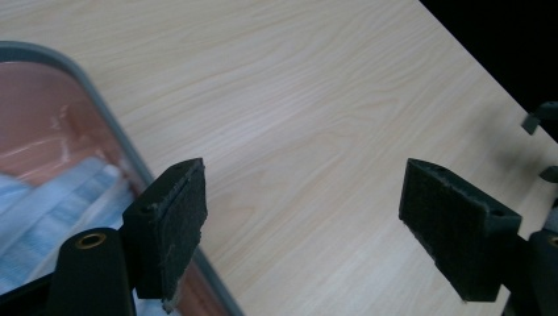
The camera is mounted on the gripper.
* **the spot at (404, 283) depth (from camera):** 0.268 m.
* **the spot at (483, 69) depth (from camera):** 0.467 m.
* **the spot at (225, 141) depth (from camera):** 0.270 m.
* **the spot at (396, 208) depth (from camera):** 0.300 m.
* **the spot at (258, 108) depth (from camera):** 0.298 m.
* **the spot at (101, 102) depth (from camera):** 0.246 m.
